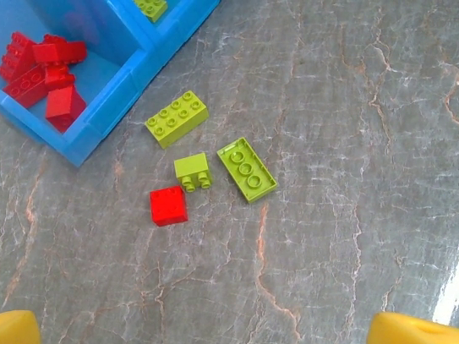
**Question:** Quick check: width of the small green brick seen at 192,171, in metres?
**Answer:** 0.03 metres.

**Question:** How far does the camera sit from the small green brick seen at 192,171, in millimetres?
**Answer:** 316 millimetres.

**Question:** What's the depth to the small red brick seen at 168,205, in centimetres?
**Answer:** 32 centimetres.

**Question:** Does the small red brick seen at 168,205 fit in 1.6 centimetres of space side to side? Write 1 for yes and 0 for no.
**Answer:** 0

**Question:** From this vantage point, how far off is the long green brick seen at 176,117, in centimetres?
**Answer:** 36 centimetres.

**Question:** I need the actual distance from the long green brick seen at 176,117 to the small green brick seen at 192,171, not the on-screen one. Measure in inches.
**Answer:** 3 inches.

